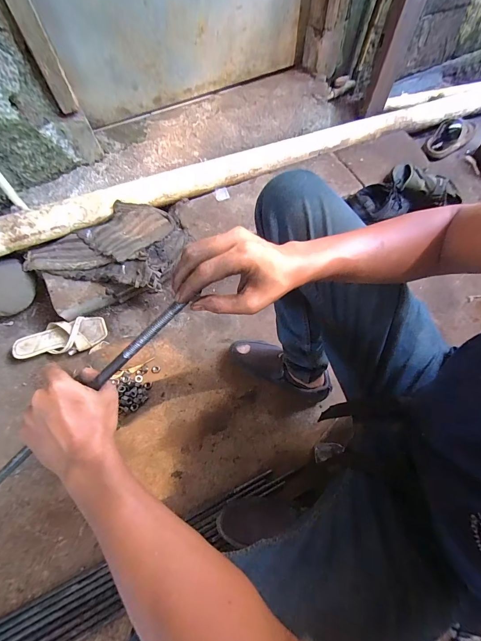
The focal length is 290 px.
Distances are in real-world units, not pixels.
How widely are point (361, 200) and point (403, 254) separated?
68.1 cm

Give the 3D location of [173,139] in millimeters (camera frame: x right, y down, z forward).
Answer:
(-217, -586, 978)

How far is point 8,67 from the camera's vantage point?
0.678 metres

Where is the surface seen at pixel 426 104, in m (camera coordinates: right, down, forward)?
(0.728, -0.838, 1.175)

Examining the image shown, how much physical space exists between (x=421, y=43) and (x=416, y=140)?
0.384 meters

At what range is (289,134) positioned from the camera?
3.521ft

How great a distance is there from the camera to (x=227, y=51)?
0.953 m

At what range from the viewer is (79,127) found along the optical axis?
2.720 feet

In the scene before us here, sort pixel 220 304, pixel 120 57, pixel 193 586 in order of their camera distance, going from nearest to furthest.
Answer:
pixel 193 586 < pixel 220 304 < pixel 120 57

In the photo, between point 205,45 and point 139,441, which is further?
point 205,45

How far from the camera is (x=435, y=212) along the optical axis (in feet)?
1.207

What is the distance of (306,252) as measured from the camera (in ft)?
1.080

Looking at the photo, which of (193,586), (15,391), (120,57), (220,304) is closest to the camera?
(193,586)

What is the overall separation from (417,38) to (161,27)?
3.318 feet

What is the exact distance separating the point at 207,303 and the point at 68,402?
0.563 feet

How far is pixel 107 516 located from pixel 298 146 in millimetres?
1118

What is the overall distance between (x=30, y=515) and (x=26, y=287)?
0.584m

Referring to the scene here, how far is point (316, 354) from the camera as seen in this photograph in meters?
0.620

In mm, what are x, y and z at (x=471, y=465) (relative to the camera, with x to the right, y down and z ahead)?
(188, 119, 234)

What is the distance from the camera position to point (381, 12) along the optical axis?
1.021 metres

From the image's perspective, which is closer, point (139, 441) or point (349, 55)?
point (139, 441)

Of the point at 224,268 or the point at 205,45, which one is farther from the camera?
the point at 205,45

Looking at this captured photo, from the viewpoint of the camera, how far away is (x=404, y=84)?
1332mm
